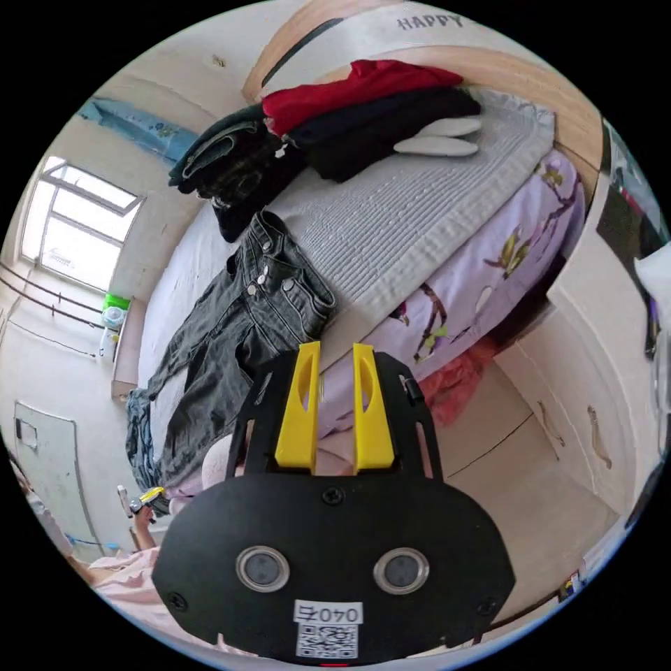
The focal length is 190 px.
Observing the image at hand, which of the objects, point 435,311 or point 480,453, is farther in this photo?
point 480,453

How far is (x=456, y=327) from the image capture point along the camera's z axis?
0.216 meters

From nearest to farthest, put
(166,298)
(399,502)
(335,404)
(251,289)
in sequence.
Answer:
(399,502), (335,404), (251,289), (166,298)

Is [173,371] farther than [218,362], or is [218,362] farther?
[173,371]

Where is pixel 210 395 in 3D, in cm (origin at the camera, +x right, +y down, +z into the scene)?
(-27.5, 11.4, 36.0)

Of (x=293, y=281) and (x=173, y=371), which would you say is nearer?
(x=293, y=281)

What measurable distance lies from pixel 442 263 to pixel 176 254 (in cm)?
210.8

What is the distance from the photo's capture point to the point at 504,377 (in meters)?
0.523

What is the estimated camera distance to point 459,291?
195 mm

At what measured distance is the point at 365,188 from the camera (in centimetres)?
27.8

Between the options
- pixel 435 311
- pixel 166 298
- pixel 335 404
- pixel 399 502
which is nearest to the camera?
pixel 399 502

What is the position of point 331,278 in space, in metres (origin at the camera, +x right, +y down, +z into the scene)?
(-0.010, -0.093, 0.274)

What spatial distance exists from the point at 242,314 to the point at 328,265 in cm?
18.2

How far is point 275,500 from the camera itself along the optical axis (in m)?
0.042

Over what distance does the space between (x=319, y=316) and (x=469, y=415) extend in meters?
0.630

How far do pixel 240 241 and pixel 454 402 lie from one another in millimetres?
807

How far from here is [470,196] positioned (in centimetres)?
18.4

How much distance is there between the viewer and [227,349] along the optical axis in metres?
0.337

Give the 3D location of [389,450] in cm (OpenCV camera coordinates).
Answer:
(1.8, 3.8, 6.2)

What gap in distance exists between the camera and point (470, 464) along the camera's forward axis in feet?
1.670

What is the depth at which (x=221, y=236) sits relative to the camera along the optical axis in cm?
63.0

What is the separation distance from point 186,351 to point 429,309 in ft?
2.096

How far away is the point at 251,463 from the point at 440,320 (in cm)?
22.2
